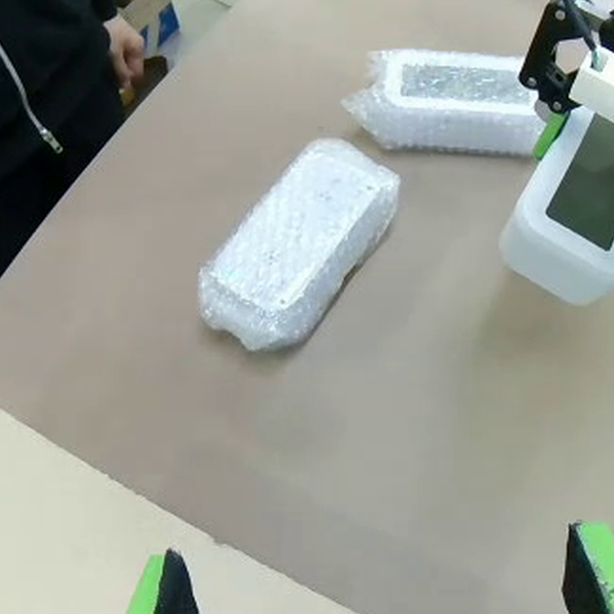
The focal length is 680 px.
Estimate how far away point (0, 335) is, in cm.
52.2
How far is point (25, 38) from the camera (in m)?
0.559
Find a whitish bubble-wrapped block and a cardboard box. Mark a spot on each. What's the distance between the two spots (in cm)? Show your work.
Whitish bubble-wrapped block: pixel (269, 286), depth: about 46.9 cm
Cardboard box: pixel (0, 565), depth: about 34.2 cm
Difference across the image: about 22.0 cm
Depth difference = 46.9 - 34.2 = 12.7 cm
Total distance = sqrt(difference across the image^2 + depth difference^2) = sqrt(22.0^2 + 12.7^2) = 25.4 cm
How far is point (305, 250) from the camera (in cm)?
47.8
